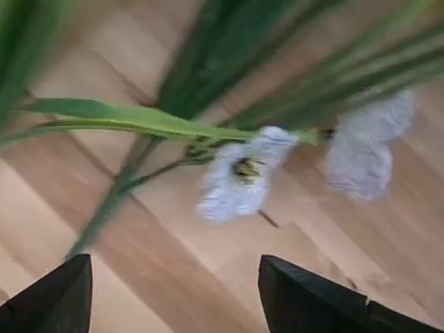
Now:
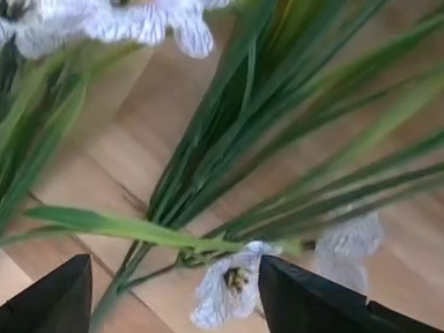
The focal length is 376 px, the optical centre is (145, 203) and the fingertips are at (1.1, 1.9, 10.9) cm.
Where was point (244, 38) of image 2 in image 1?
out of view
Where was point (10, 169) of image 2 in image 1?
[4, 60]
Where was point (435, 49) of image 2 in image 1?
out of view
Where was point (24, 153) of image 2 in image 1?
[20, 39]
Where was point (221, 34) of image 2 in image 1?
out of view
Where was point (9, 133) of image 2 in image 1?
[1, 11]
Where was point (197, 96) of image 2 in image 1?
out of view
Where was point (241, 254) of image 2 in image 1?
[254, 142]
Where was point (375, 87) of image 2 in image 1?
out of view
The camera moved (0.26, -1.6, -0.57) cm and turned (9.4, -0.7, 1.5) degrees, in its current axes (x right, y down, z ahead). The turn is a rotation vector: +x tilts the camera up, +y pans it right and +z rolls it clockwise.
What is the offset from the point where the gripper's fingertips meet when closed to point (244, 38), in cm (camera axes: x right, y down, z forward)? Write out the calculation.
Same point in image 1: out of view, so can't triangulate
Depth ≈ 11.2 cm
Right of the camera = (x - centre x) × depth / focal length = (244 - 145) × 11.2 / 376 = 2.9 cm
Down from the camera = (y - centre y) × depth / focal length = (38 - 203) × 11.2 / 376 = -4.9 cm
From the fingertips = (right, down, depth) - fingertips = (2.9, -4.9, 11.2) - (1.1, 1.9, 10.9) = (1.8, -6.8, 0.3) cm
Would closing now pinch that exact spot? no
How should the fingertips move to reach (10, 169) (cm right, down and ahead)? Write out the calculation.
Same point in image 1: (4, 60)
Lens distortion: small
Without the rotation = (4, 60) rotated by (-9.4, 0.7, -1.5) degrees = (13, 131)
Disparity in y = 131 - 169 = -38 px
Pixels from centre = 131 - 203 = -72 px
Depth = (focal length × move down - pixels from centre × move ahead) / disparity = (376 × (-1.6) - (-72) × (-0.57)) / (-38) = (-601.6 - 41.04) / (-38) = -642.64 / (-38) = 16.9 cm
Right of the camera = (x - centre x) × depth / focal length = (10 - 145) × 16.9 / 376 = -6.1 cm
Down from the camera = (y - centre y) × depth / focal length = (169 - 203) × 16.9 / 376 = -1.5 cm
From the fingertips = (right, down, depth) - fingertips = (-6.1, -1.5, 16.9) - (1.1, 1.9, 10.9) = (-7.2, -3.4, 6.0) cm
Would closing now pinch that exact spot? no
